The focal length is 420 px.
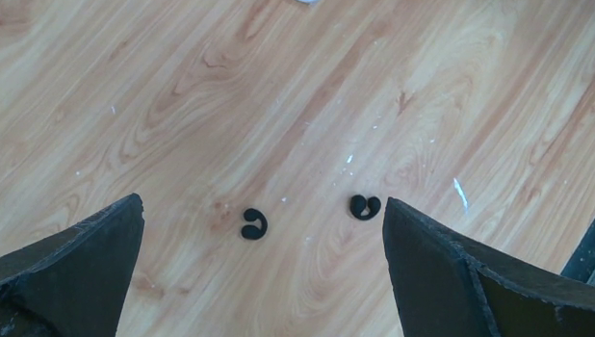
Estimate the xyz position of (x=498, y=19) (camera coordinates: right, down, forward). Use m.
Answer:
(0.196, -0.146, 0.418)

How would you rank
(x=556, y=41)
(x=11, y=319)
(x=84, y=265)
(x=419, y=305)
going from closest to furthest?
(x=11, y=319) → (x=84, y=265) → (x=419, y=305) → (x=556, y=41)

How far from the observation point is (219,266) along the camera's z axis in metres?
0.36

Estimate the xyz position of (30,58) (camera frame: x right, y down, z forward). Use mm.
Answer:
(-247, -102, 362)

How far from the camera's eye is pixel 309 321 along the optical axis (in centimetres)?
36.2

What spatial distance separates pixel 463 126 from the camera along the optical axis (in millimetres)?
400

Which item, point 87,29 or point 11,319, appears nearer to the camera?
point 11,319

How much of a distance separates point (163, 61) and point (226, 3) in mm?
83

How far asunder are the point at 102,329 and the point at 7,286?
48 millimetres

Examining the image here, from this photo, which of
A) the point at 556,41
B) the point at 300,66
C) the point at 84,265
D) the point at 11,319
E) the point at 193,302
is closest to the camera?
the point at 11,319

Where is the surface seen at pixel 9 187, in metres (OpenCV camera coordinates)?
(-0.254, 0.017, 0.346)

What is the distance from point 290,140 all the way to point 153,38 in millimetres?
160

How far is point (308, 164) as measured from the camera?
379 mm

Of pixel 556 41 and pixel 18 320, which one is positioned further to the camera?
pixel 556 41

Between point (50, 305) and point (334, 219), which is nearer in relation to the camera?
point (50, 305)

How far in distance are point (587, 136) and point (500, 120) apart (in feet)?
0.28

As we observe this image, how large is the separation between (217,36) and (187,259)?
0.678 ft

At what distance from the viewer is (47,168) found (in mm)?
352

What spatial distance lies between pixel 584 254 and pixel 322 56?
301 mm

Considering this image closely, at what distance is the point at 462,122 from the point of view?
15.75 inches

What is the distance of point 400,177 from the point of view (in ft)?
1.27

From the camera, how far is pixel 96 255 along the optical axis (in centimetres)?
10.5

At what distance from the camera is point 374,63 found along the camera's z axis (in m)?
0.40
